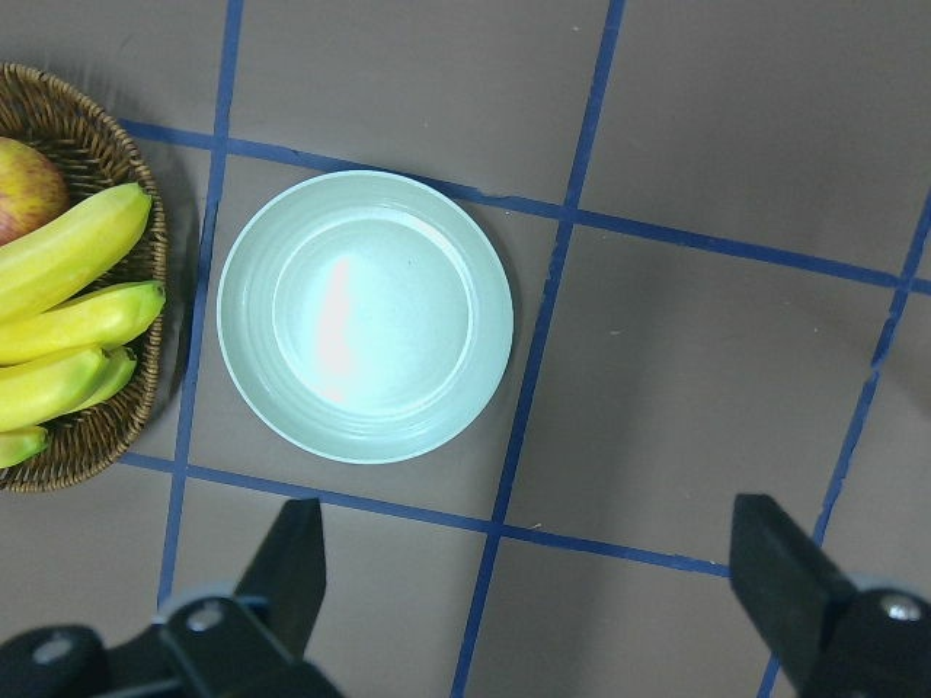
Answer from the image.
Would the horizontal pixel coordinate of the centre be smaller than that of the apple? no
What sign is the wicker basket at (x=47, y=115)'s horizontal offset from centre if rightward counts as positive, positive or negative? negative
